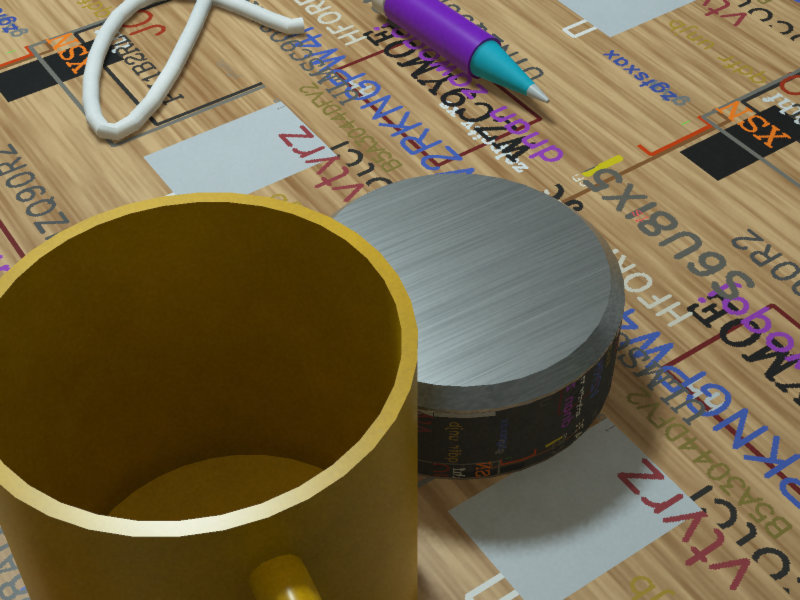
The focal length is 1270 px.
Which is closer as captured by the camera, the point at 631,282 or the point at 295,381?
the point at 295,381

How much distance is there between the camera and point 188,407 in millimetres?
305

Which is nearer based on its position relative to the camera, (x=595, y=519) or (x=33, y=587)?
(x=33, y=587)

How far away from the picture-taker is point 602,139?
0.42 m

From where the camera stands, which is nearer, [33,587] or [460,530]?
[33,587]

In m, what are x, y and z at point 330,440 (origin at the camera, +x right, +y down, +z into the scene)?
(-0.017, 0.034, 0.307)

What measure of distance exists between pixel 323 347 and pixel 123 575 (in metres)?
0.08

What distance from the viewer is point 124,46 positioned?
1.493 ft

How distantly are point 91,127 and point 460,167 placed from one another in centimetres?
12.2

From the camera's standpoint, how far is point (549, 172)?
0.40 m

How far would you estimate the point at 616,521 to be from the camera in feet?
1.02

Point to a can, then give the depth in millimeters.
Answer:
[497, 316], 312 millimeters

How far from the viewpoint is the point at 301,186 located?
15.77 inches

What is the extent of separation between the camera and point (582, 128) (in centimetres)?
42.0

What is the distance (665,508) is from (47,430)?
14.9cm

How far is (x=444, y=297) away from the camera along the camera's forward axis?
317mm

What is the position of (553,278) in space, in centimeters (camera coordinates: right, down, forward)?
(3.9, -0.5, 32.1)

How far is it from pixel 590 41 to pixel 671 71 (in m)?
0.03
